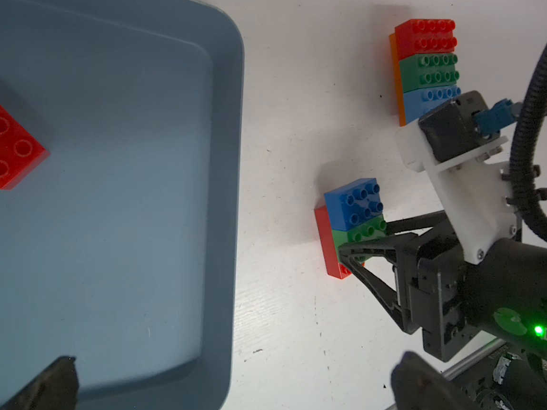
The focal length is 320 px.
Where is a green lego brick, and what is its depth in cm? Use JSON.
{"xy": [426, 70], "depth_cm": 32.3}
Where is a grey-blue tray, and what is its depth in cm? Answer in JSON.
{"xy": [83, 265], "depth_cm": 22.2}
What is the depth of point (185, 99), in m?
0.25
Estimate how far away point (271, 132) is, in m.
0.29
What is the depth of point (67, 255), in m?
0.22
